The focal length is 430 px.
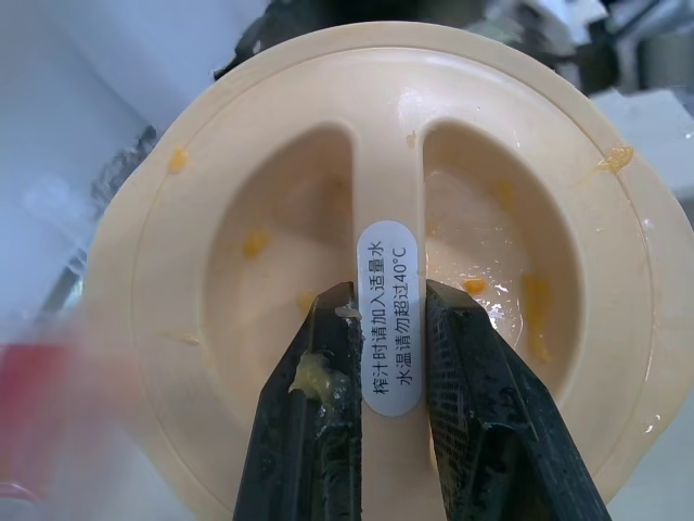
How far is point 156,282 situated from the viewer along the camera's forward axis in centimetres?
9.5

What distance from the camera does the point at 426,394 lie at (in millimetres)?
88

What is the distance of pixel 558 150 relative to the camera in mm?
102

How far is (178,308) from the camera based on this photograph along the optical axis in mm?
94

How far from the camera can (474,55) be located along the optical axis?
106 millimetres

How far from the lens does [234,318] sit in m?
0.105

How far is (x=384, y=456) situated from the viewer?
8.8 cm

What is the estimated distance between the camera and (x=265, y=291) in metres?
0.111

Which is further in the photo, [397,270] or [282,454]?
[397,270]

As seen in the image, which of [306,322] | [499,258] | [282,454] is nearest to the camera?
[282,454]

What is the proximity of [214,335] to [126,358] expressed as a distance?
0.062 feet

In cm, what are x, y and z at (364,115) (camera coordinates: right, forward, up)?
(0.5, 10.0, 3.5)

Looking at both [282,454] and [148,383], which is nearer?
[282,454]

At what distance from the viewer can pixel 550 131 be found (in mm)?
103

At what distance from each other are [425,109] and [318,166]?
0.030 meters

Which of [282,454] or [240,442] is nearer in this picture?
[282,454]

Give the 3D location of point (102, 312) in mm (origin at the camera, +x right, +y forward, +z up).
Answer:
(-54, 95, -11)

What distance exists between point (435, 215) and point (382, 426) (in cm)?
5.6

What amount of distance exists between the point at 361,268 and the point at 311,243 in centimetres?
2.6

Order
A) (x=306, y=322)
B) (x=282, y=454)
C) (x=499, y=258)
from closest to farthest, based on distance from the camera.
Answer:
1. (x=282, y=454)
2. (x=306, y=322)
3. (x=499, y=258)

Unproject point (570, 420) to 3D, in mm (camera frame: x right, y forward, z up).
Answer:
(50, 92, -34)

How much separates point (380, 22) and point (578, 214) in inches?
2.68

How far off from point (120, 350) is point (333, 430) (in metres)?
0.057
